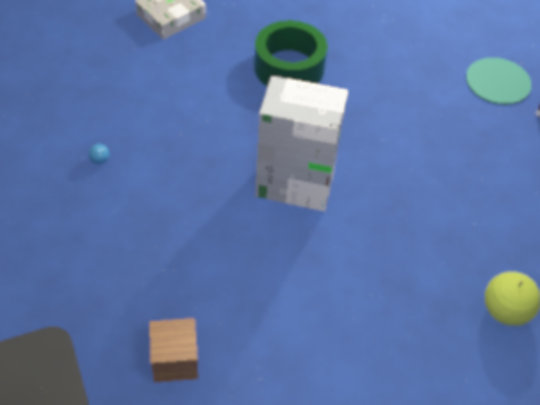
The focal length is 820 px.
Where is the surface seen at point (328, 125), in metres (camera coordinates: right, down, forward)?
(0.068, -0.089, 0.954)

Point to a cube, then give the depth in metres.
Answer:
(173, 350), 0.897 metres

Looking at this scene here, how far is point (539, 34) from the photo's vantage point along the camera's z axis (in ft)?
4.296

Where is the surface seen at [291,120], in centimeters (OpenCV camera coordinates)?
(2.5, -9.6, 95.9)

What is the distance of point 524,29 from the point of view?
131.6cm

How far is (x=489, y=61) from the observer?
1.262 meters

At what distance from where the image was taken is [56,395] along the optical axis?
35.51 inches

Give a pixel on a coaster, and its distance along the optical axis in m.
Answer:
(498, 81), 1.237 m

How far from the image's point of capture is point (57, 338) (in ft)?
3.095

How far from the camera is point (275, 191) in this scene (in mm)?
1072

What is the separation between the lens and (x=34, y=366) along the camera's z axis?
36.25 inches

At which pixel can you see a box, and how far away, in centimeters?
(298, 141), 98.5 centimeters

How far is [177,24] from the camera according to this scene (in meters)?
1.264
